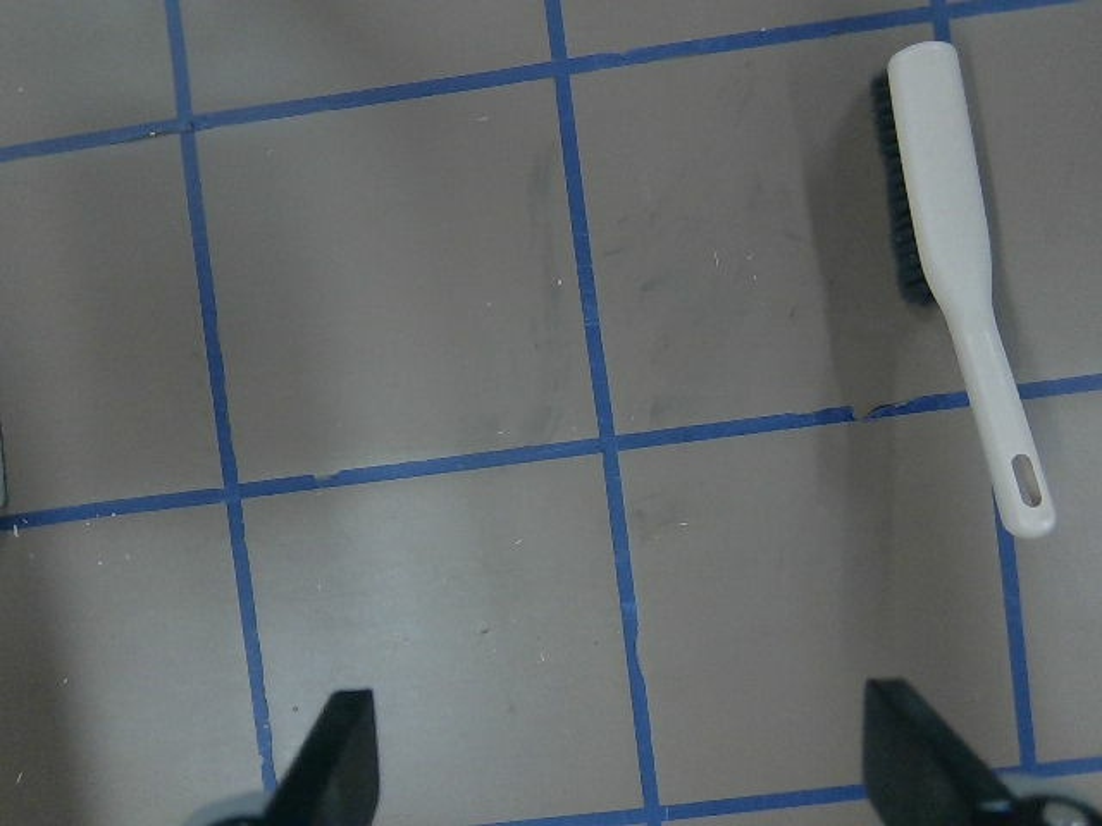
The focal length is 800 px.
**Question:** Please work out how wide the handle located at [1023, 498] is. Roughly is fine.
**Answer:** About 23 millimeters

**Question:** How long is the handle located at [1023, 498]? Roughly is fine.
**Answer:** About 123 millimeters

